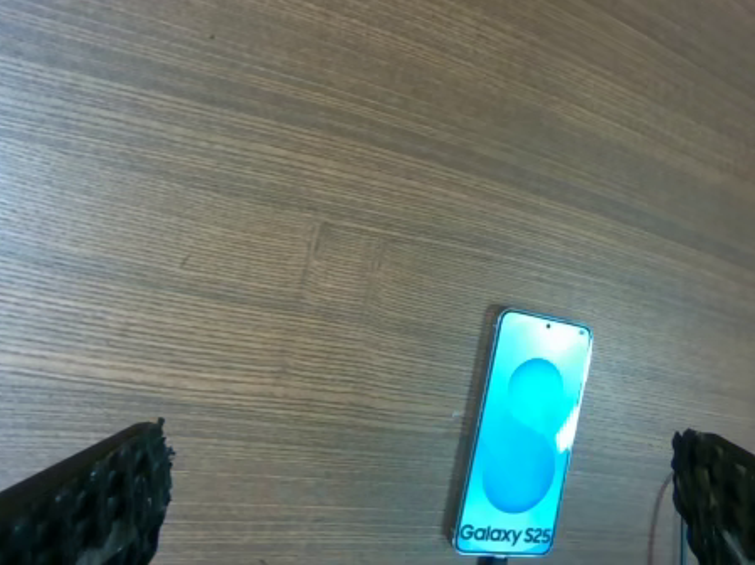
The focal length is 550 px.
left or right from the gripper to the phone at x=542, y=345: Right
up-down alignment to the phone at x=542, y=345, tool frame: Down: 12 centimetres
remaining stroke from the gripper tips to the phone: 21 centimetres
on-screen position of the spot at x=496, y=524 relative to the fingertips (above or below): Below
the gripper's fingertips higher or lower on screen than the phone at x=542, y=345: Lower
